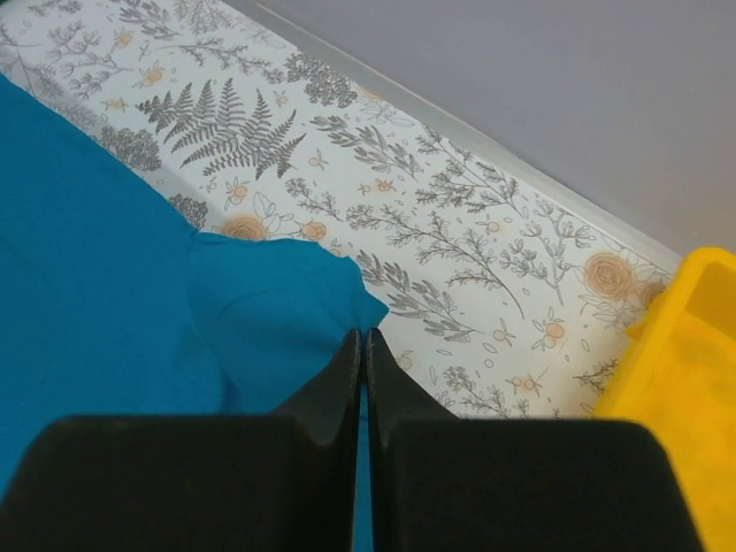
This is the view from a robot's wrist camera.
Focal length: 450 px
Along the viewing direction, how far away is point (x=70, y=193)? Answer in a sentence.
From the lens, point (x=70, y=193) is about 34.7 cm away.
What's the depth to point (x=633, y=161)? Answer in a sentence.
The estimated depth of point (x=633, y=161) from the camera is 33.3 cm.
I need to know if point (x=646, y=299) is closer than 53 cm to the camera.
Yes
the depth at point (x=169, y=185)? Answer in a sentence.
The camera is separated from point (x=169, y=185) by 37.7 cm.
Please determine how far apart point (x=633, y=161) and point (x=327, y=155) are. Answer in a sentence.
Between point (x=633, y=161) and point (x=327, y=155), the distance is 24.0 cm.
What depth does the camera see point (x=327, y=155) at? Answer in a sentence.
Point (x=327, y=155) has a depth from the camera of 38.8 cm.
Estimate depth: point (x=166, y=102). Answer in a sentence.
From the look of it, point (x=166, y=102) is 40.6 cm from the camera.
